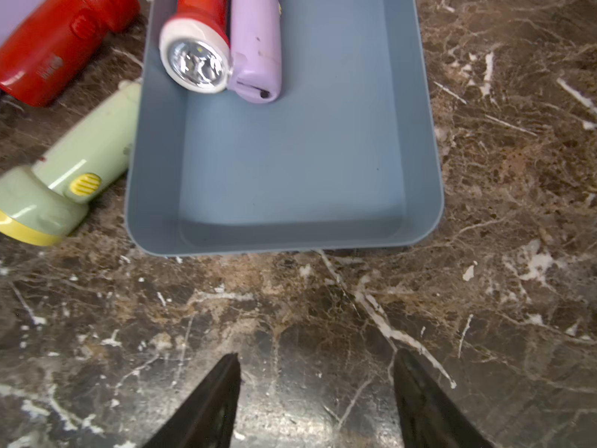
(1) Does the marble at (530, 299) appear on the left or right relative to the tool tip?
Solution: Right
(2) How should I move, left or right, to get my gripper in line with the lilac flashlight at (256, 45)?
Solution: Left
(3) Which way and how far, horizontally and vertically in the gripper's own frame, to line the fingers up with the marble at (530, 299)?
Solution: Right: 14.3 cm and down: 3.1 cm
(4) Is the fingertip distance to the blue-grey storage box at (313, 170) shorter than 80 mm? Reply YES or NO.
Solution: NO
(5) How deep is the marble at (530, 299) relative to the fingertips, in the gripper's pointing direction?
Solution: 6.8 cm
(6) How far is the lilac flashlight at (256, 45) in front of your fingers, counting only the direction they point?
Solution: 13.8 cm
